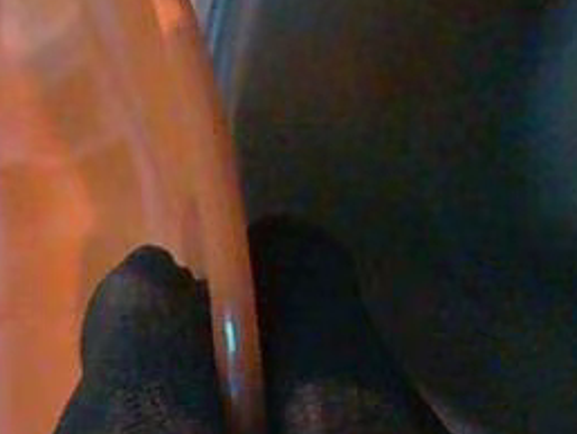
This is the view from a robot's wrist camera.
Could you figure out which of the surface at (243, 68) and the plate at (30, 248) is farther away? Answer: The surface at (243, 68).
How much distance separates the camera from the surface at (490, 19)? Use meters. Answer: 0.412 meters.
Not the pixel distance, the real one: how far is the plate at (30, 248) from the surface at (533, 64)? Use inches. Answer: 11.0 inches.
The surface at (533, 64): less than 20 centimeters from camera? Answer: No.
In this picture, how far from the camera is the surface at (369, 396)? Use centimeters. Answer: 6.9 centimeters.
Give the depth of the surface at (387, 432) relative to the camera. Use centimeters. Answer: 6.6 centimeters.
